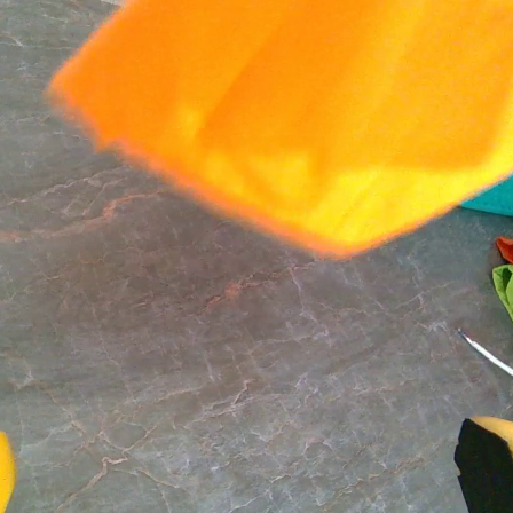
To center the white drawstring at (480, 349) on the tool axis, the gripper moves 233 mm right and 173 mm down.
